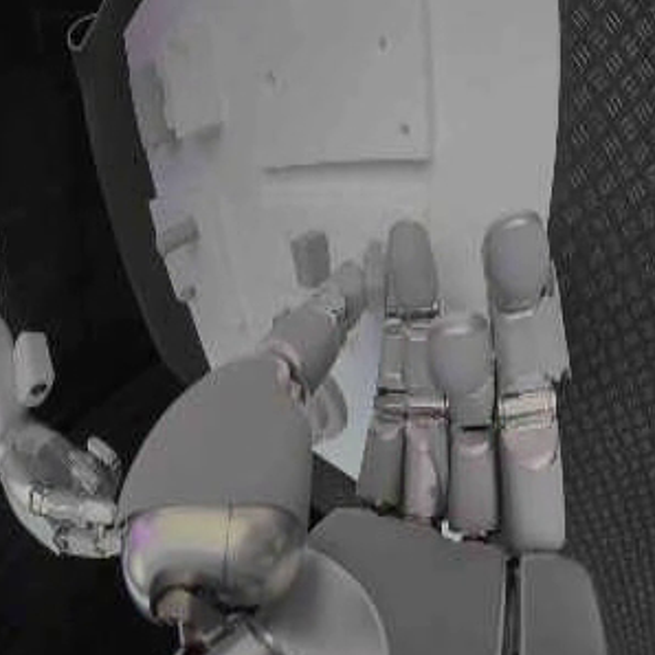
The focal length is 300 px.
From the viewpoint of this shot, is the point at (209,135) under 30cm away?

Yes.

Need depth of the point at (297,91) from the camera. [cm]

13.4cm.

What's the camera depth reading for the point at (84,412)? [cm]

98.8cm.

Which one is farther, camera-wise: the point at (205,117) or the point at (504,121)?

The point at (205,117).

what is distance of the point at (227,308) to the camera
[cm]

27.2cm.

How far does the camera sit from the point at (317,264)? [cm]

15.6cm.

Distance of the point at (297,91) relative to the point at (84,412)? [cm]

137.0cm.

